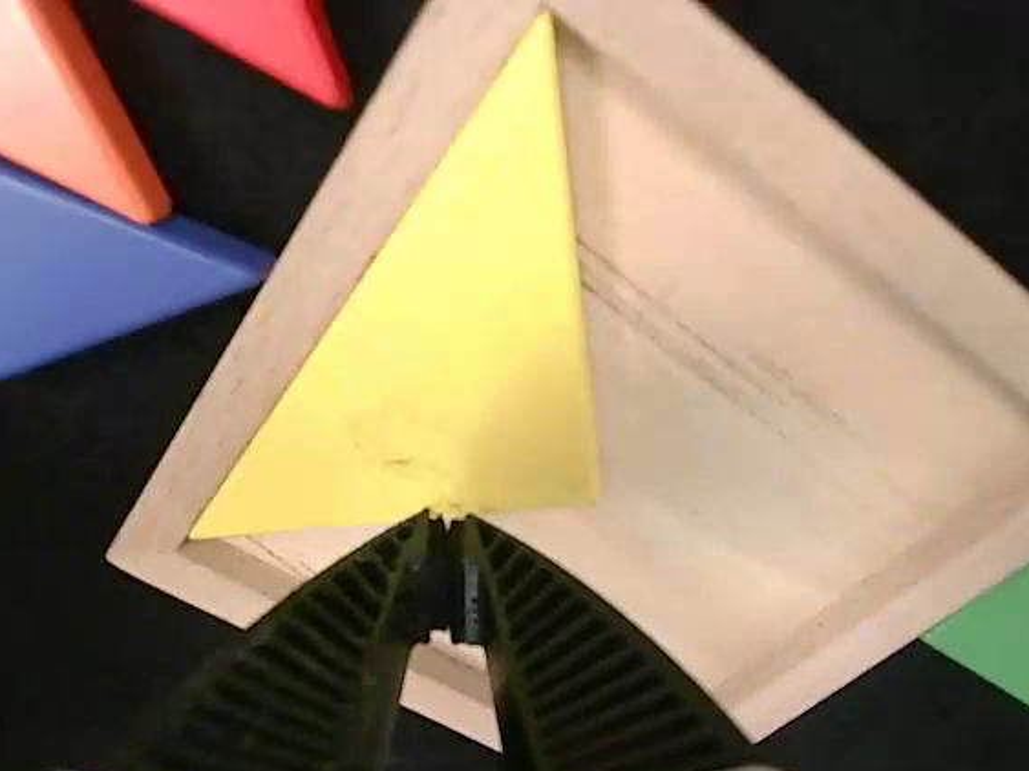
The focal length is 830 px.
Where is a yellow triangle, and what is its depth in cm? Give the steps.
Pixel: (454, 364)
Edges: (365, 274), (594, 428)
Size in pixels = √((594 - 365)² + (428 - 274)²) = 276 px
Actual size ≈ 4.3 cm
Distance from the camera = focal length · actual size / size in pixels = 830 · 4.3 / 276 = 12.9 cm
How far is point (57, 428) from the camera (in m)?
0.139
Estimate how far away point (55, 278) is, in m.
0.118
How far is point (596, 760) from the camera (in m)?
0.083
